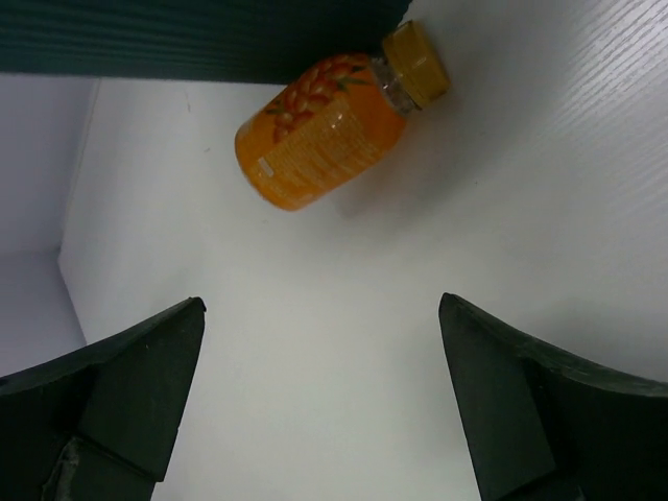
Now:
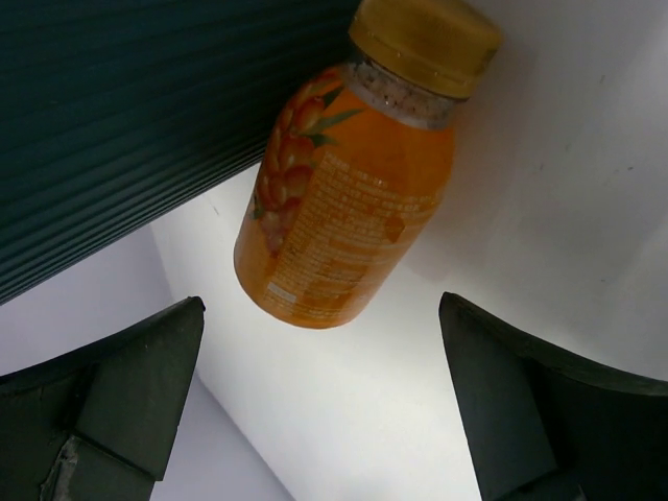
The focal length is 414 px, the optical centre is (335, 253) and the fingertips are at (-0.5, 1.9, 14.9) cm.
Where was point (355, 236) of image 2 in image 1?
[331, 150]
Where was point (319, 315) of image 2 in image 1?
[280, 193]
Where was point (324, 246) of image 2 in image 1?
[310, 148]
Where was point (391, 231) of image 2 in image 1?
[351, 158]
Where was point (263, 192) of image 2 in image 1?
[288, 100]
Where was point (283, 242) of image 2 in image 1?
[286, 135]
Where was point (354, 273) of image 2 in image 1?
[316, 174]
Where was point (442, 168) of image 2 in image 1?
[392, 138]
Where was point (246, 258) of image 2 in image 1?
[252, 136]
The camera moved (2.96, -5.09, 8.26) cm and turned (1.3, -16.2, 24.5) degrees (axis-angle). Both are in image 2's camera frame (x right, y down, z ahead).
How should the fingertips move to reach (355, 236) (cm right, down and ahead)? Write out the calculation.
Match in image 1: (331, 150)
Lens distortion: small
Without the rotation = (331, 150) rotated by (-1.3, 16.2, -24.5) degrees = (405, 144)
Shift in y = 144 - 236 = -92 px
Pixels from centre = 144 - 253 = -109 px
Depth = (focal length * move down - pixels from centre * move ahead) / shift = (414 * (-5.09) - (-109) * 8.26) / (-92) = (-2107.26 - (-900.34)) / (-92) = -1206.92 / (-92) = 13.1 cm
Right of the camera = (x - centre x) * depth / focal length = (355 - 335) * 13.1 / 414 = 0.6 cm
Down from the camera = (y - centre y) * depth / focal length = (236 - 253) * 13.1 / 414 = -0.5 cm
From the fingertips = (right, down, depth) - fingertips = (0.6, -0.5, 13.1) - (-0.5, 1.9, 14.9) = (1.1, -2.4, -1.8) cm
Between the fingers? no
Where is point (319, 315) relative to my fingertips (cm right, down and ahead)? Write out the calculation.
Match in image 1: (280, 193)
Lens distortion: small
Without the rotation = (280, 193) rotated by (-1.3, 16.2, -24.5) degrees = (376, 206)
Shift in y = 206 - 315 = -109 px
Pixels from centre = 206 - 253 = -47 px
Depth = (focal length * move down - pixels from centre * move ahead) / shift = (414 * (-5.09) - (-47) * 8.26) / (-109) = (-2107.26 - (-388.22)) / (-109) = -1719.04 / (-109) = 15.8 cm
Right of the camera = (x - centre x) * depth / focal length = (319 - 335) * 15.8 / 414 = -0.6 cm
Down from the camera = (y - centre y) * depth / focal length = (315 - 253) * 15.8 / 414 = 2.4 cm
From the fingertips = (right, down, depth) - fingertips = (-0.6, 2.4, 15.8) - (-0.5, 1.9, 14.9) = (-0.1, 0.5, 0.9) cm
Between the fingers? yes
